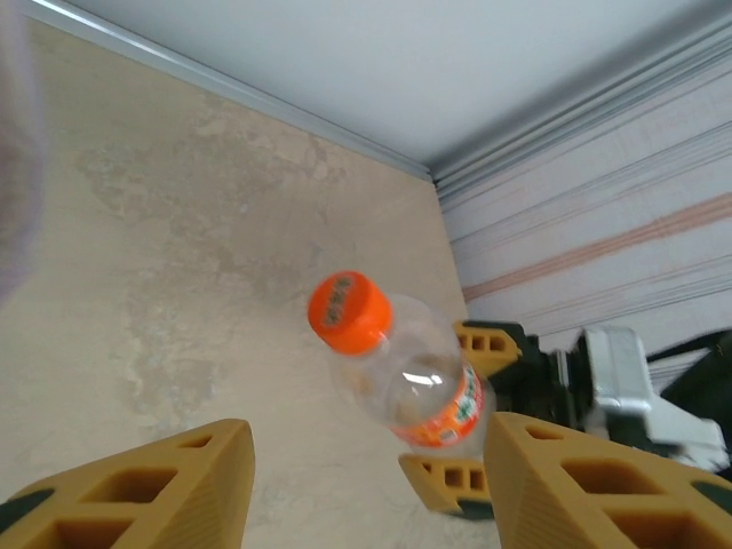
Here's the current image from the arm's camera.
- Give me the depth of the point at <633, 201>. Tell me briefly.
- Along the camera's viewing axis, the point at <633, 201> is 74.8 cm out.
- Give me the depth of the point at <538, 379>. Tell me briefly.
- Along the camera's viewing axis, the point at <538, 379> is 27.4 cm out.
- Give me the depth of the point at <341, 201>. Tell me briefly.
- Along the camera's viewing axis, the point at <341, 201> is 68.1 cm out.
